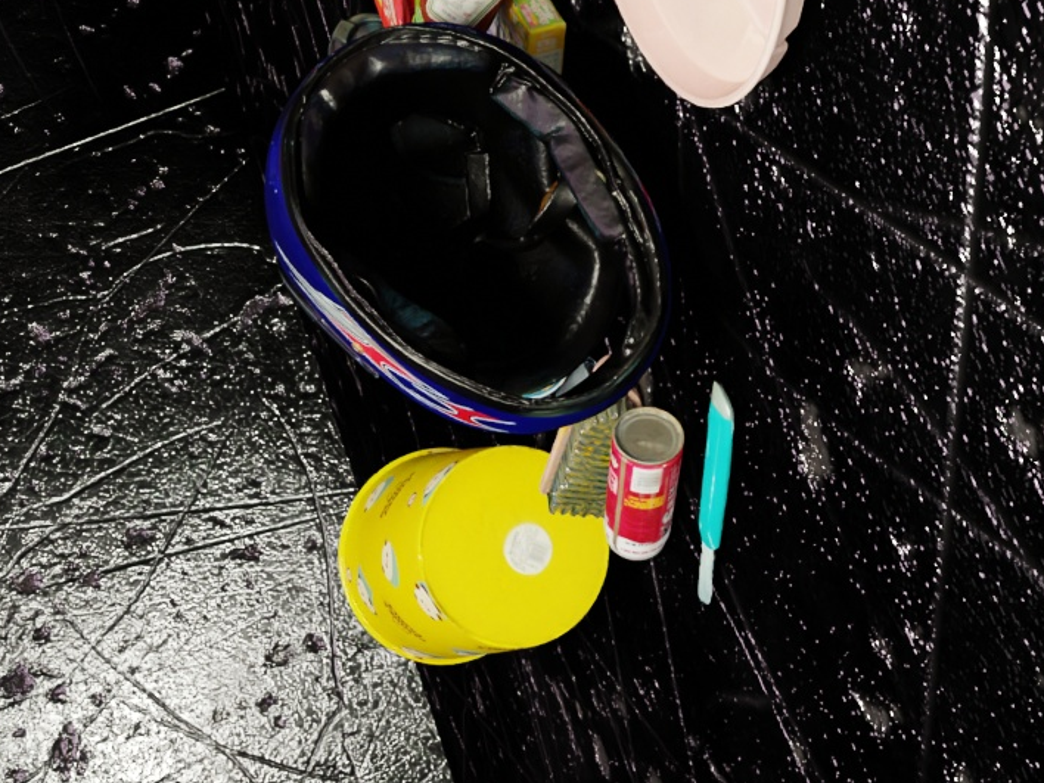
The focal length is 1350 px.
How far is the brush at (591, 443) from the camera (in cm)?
109.1
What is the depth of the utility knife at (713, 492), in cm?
96.3
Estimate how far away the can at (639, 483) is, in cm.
103.8
